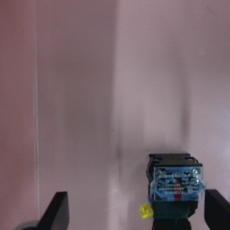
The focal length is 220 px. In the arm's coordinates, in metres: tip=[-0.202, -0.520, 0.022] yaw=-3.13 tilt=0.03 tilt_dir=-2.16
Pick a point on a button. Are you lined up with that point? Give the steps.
Button: at (175, 183)
Going straight down, the gripper lands at: (133, 186)
Gap right in the image ≈ 0.025 m
Gap up in the image ≈ 0.014 m
Image right, in the arm's axes = (cos(yaw), sin(yaw)) = (cos(-3.13), sin(-3.13)) = (-1.000, -0.012)
Image up, in the arm's axes = (-sin(yaw), cos(yaw)) = (0.012, -1.000)
Move = gap right · image right + gap up · image up = 0.025 · (-1.000, -0.012) + 0.014 · (0.012, -1.000) = (-0.025, -0.014) m
Goal = tip + move = (-0.202, -0.520) + (-0.025, -0.014) = (-0.227, -0.534) m
Distance to move = √((-0.025)² + (-0.014)²) = 0.029 m
Lined up (within 0.02 m)? 0.029 ≥ 0.02, so no
